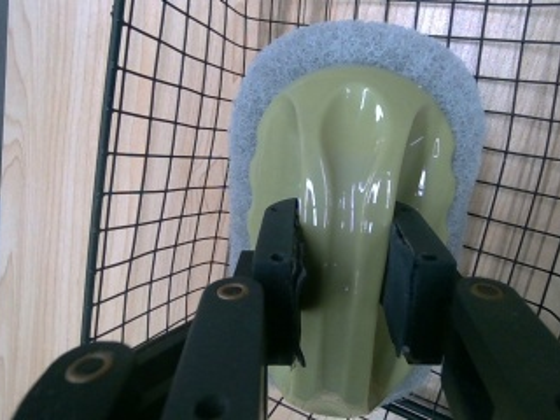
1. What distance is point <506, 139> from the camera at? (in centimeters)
around 13.8 cm
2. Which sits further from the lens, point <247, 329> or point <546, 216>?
point <546, 216>
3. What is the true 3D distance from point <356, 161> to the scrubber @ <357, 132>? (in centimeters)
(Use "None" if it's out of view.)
around 0.7 cm
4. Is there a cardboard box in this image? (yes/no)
no
